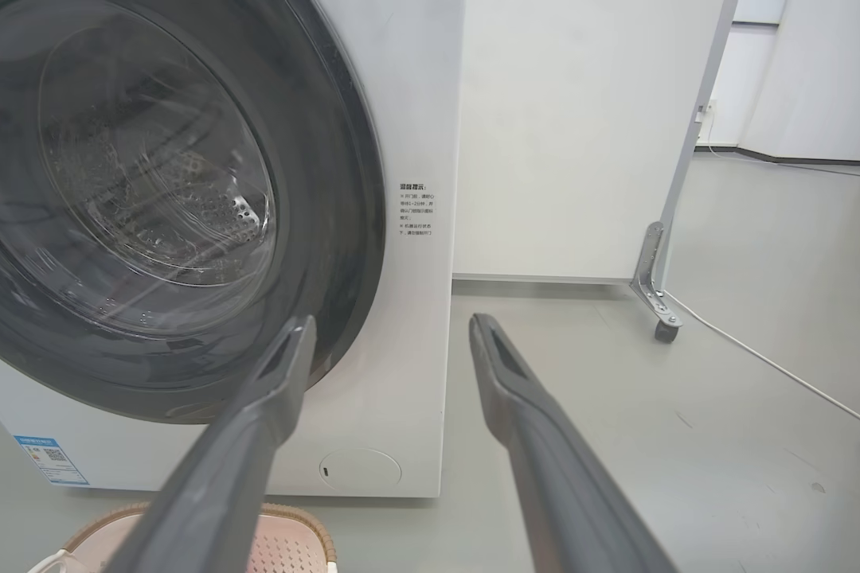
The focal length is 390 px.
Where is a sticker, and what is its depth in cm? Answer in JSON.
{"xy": [415, 196], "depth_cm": 34.4}
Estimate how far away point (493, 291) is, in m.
1.197
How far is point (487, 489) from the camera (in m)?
0.621
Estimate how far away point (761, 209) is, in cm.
173.7
